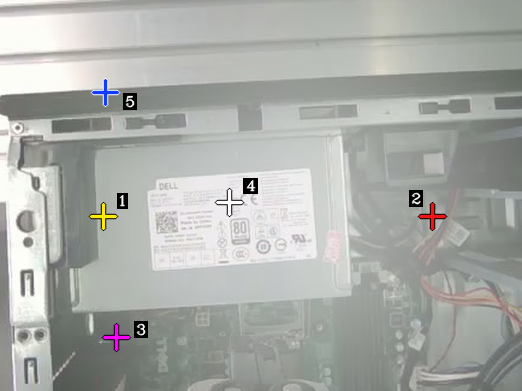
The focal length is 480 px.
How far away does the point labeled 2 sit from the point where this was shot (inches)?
~14.9 inches
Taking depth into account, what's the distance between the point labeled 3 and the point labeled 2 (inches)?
~9.8 inches
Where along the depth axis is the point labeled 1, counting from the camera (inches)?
~8.5 inches
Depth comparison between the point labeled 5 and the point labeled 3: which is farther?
the point labeled 3
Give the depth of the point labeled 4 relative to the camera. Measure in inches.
~8.8 inches
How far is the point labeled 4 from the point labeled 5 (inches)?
~3.0 inches
